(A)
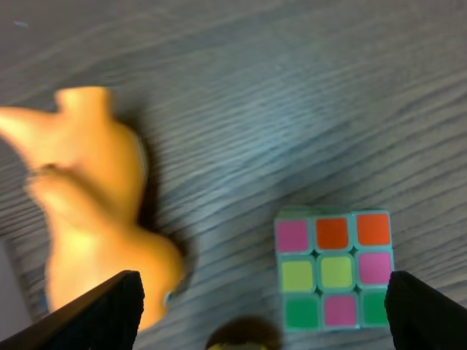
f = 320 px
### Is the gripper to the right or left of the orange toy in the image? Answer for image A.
right

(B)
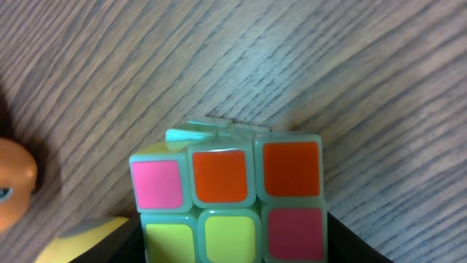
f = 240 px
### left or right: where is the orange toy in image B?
left

